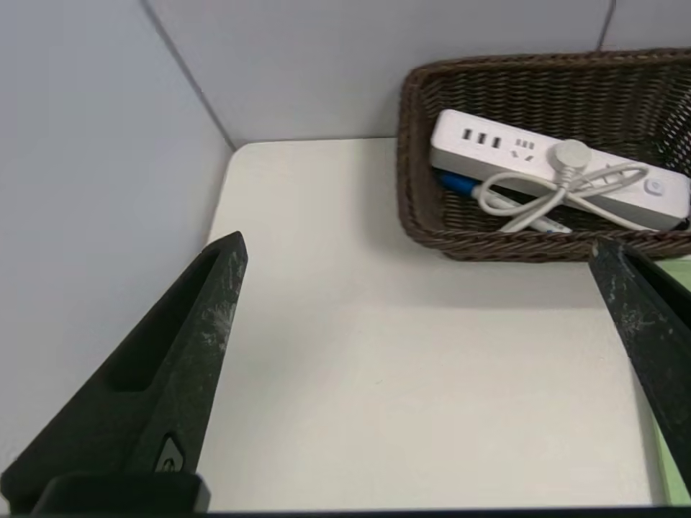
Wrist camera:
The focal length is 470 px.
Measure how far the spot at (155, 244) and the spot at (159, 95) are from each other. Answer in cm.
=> 14.1 centimeters
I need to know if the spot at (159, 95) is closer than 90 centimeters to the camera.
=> yes
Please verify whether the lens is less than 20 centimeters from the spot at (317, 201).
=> no
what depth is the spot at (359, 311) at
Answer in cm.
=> 45.2 centimeters
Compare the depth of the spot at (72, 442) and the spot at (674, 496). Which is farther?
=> the spot at (674, 496)
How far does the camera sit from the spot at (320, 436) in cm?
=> 40.5 centimeters
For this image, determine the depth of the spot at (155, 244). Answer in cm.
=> 45.3 centimeters
